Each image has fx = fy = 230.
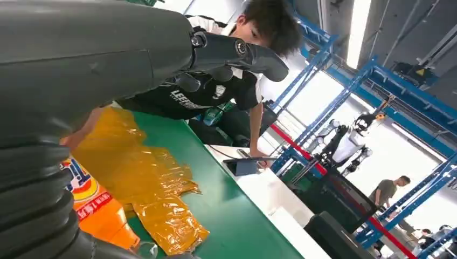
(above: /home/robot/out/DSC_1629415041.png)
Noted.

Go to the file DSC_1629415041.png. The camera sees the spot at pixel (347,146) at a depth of 2.3 metres.
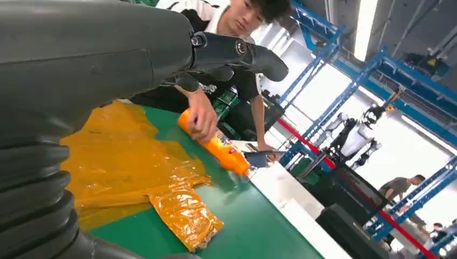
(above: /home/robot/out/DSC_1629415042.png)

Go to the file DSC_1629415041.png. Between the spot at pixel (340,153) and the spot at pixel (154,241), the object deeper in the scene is the spot at pixel (340,153).
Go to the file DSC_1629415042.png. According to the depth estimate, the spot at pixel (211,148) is 0.7 metres from the camera.
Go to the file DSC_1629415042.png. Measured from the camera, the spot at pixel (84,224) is 0.3 metres away.
